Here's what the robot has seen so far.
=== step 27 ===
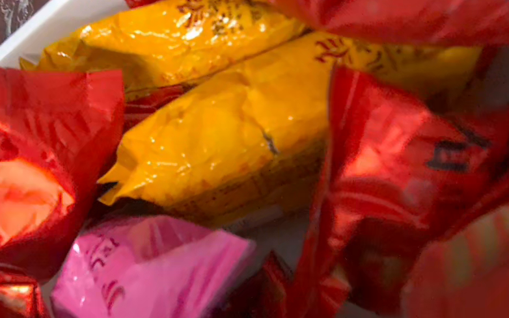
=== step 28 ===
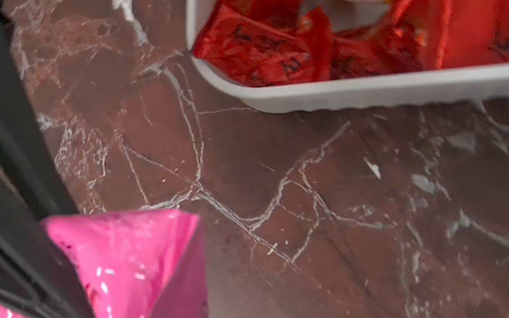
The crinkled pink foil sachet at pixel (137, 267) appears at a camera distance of 9cm.
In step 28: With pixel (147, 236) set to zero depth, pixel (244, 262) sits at 21cm.
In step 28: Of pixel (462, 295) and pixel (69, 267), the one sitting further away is pixel (462, 295).
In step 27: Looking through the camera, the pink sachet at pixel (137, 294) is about 8cm away.
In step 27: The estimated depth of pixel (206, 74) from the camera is 13cm.
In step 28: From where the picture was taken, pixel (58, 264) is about 10cm away.
